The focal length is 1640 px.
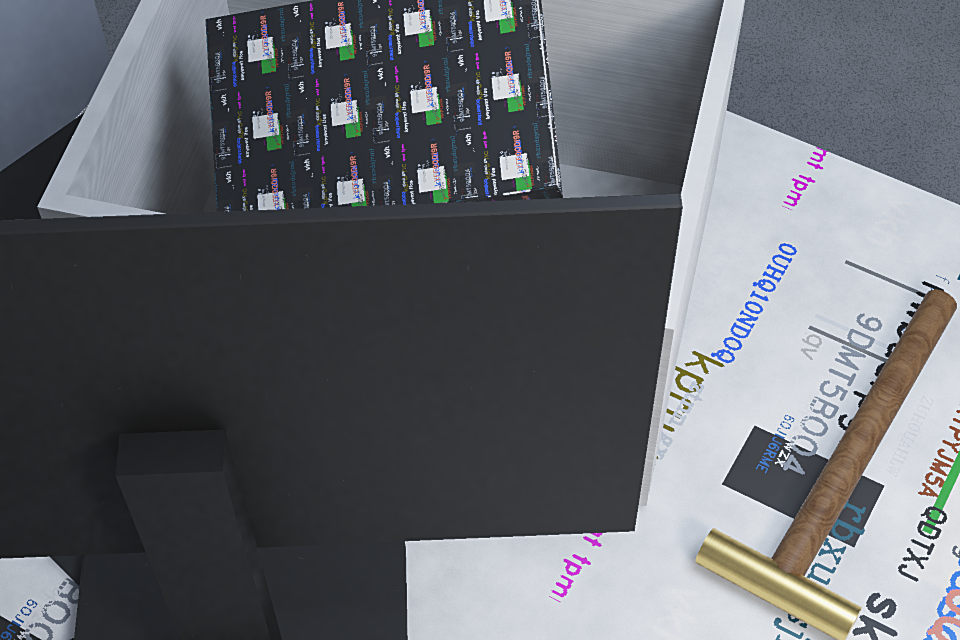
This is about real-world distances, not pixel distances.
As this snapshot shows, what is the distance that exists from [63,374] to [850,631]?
563mm

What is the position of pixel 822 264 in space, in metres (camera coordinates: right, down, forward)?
(0.264, -0.043, 1.261)

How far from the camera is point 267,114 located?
1083 mm

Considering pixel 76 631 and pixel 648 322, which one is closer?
pixel 648 322

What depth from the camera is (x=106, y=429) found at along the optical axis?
0.85 metres

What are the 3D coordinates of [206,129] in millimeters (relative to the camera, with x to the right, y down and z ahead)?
(-211, -147, 1261)

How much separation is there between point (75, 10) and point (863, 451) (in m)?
1.01

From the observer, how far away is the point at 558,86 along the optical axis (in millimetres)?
1239

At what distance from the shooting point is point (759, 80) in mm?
2213

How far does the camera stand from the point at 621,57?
3.929 ft

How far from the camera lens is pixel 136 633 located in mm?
1080

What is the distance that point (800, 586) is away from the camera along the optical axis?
1.08 m

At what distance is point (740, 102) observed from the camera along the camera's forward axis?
2.19m

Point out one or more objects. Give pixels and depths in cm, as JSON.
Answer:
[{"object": "hammer", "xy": [832, 490], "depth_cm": 112.1}]

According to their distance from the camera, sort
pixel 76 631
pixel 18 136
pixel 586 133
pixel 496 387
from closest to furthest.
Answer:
pixel 496 387 < pixel 76 631 < pixel 586 133 < pixel 18 136

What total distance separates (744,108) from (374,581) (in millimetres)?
1252

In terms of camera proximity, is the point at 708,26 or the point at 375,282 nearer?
the point at 375,282

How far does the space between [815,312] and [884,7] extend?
1.18 metres
